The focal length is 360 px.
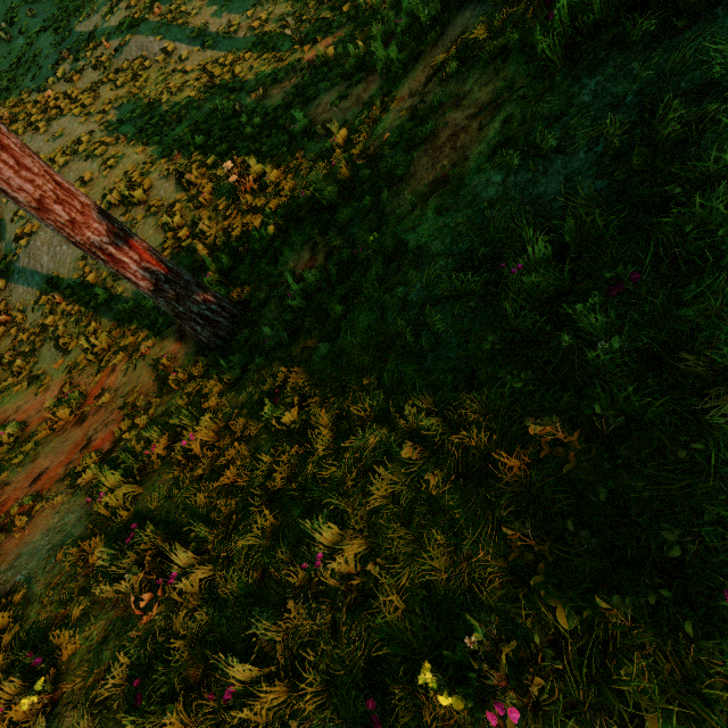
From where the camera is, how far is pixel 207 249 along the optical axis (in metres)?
8.05

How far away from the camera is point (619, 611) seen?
149cm

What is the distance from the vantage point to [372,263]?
153 inches

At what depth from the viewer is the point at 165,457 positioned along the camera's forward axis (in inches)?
171

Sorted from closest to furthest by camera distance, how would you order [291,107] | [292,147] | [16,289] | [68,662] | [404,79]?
[68,662], [404,79], [292,147], [291,107], [16,289]

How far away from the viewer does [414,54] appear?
555 cm

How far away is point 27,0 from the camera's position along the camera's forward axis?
1847 centimetres

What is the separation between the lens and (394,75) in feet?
19.2

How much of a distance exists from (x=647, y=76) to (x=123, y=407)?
7.49 metres

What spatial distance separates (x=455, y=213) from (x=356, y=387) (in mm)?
1763

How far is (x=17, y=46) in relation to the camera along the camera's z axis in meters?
17.6

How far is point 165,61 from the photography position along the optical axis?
13359 millimetres

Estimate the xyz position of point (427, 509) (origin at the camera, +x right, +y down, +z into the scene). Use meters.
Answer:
(0.39, 0.90, 2.26)

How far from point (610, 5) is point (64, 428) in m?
9.12

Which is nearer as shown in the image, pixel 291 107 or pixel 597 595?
pixel 597 595

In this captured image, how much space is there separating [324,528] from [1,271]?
14762mm

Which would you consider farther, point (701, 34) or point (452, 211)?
point (452, 211)

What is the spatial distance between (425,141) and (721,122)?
2849 millimetres

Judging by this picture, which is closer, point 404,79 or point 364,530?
point 364,530

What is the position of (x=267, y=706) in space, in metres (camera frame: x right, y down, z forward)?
(-0.56, 2.01, 2.13)

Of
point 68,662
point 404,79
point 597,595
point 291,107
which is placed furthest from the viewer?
point 291,107

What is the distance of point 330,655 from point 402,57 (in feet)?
23.6

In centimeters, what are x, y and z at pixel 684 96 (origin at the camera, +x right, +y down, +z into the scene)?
(180, -151, 205)
